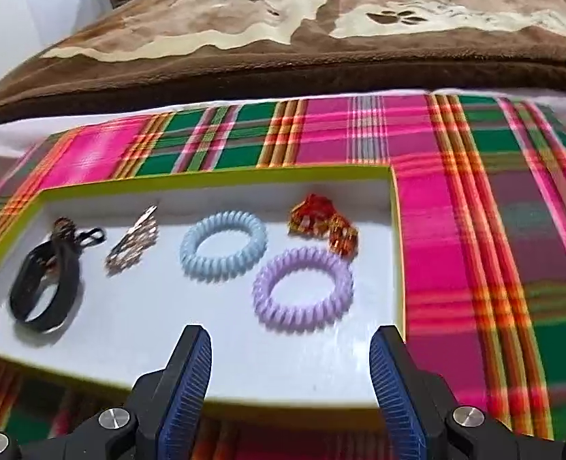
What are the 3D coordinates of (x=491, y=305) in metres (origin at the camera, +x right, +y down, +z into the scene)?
(0.107, 0.039, 0.194)

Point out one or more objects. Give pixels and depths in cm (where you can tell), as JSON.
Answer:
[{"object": "blue coil tie", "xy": [224, 247]}, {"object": "rhinestone clip", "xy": [132, 242], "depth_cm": 27.4}, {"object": "black band", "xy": [45, 283]}, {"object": "plaid cloth", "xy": [529, 320], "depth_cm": 18.2}, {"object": "purple coil tie", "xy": [304, 289]}]

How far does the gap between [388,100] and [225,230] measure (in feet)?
0.650

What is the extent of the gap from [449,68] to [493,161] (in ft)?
0.746

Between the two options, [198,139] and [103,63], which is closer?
[198,139]

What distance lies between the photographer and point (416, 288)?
0.212 m

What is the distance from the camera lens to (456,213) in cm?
24.6

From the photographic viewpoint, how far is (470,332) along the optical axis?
0.186 m

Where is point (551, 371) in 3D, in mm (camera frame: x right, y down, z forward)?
(126, 66, 159)

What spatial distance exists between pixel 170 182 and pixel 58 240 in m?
0.087

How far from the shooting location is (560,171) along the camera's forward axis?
0.828 ft

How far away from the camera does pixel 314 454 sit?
0.522 ft

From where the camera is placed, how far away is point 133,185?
0.941 ft

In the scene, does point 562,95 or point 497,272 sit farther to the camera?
point 562,95

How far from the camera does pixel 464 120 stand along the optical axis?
0.317 m

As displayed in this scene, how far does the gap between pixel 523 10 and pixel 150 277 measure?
1.013m

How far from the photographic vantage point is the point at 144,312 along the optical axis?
23.1cm

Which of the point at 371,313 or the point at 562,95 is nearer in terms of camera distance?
the point at 371,313
